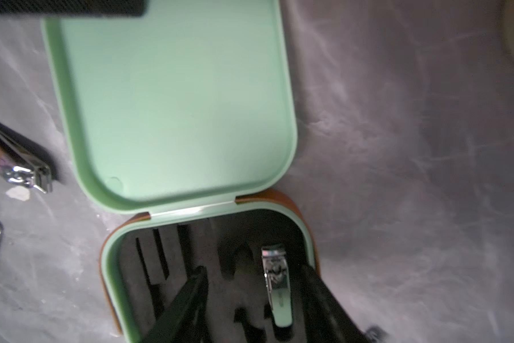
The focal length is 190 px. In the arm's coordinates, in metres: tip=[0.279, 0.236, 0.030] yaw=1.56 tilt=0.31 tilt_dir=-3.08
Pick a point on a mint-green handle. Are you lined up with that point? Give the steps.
Mint-green handle: pixel (277, 291)
Where the gripper would land: (245, 267)
Error right in the image ~ 0.017 m
Error up in the image ~ -0.013 m
Image right, in the arm's axes = (cos(yaw), sin(yaw)) = (cos(1.56), sin(1.56)) = (0.011, 1.000)
Image up, in the arm's axes = (-sin(yaw), cos(yaw)) = (-1.000, 0.011)
Move = error right * image right + error up * image up = 0.017 * (0.011, 1.000) + (-0.013) * (-1.000, 0.011) = (0.013, 0.017) m
Goal = tip + move = (0.279, 0.236) + (0.013, 0.017) = (0.292, 0.253) m
Distance to move = sqrt(0.013**2 + 0.017**2) = 0.021 m
Lined up (within 0.02 m)? 0.021 >= 0.02, so no
